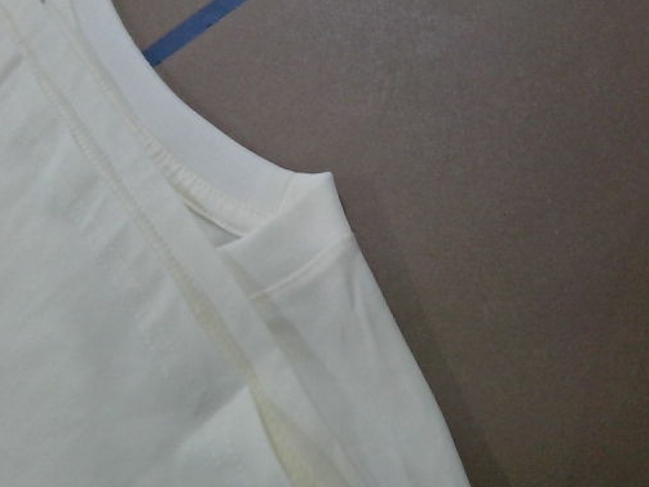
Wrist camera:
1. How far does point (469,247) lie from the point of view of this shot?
Around 183 mm.
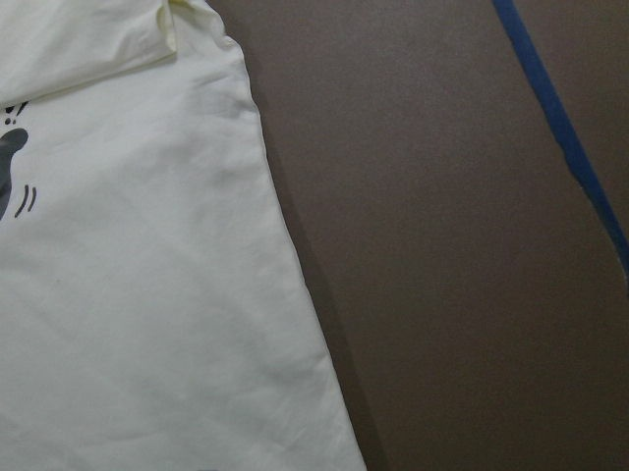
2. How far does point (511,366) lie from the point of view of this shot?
Around 211 mm.
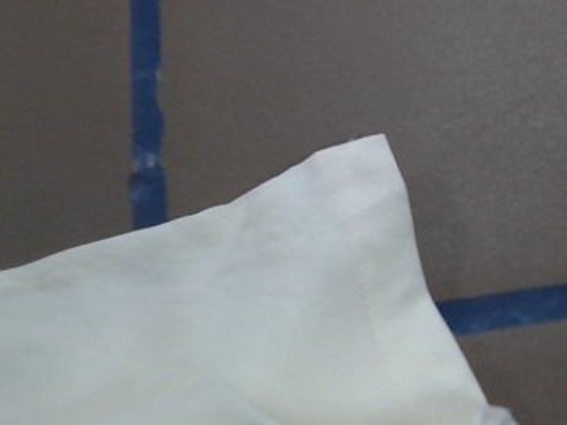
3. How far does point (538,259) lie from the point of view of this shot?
Around 204 mm.
